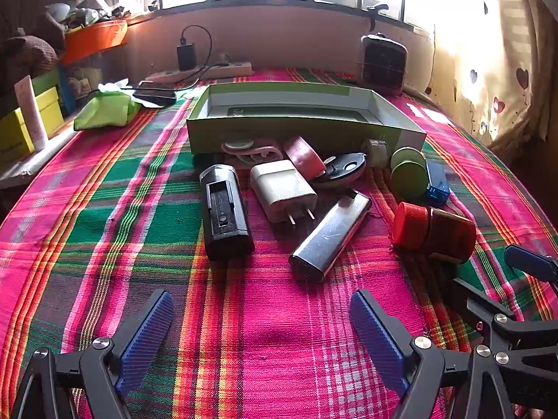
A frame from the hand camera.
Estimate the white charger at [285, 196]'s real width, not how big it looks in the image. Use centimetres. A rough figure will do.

3 cm.

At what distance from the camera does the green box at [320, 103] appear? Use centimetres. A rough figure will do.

31 cm.

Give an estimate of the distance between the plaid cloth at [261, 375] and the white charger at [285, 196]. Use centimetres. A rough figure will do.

10 cm.

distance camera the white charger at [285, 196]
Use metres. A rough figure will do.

0.14 m.

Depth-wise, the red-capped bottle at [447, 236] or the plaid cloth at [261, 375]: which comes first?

The plaid cloth.

